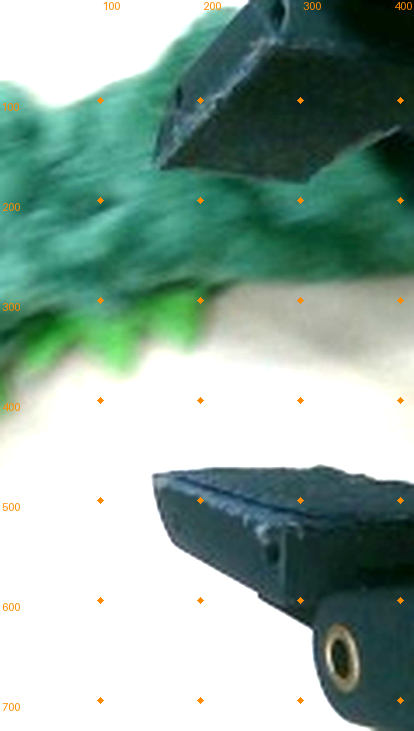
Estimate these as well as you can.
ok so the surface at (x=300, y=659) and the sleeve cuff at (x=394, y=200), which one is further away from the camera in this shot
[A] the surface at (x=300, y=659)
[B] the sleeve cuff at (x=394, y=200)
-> A
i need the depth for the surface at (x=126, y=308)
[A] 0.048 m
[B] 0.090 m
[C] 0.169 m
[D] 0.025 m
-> C
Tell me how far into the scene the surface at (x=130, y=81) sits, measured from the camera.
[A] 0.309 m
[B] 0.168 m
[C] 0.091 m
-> B
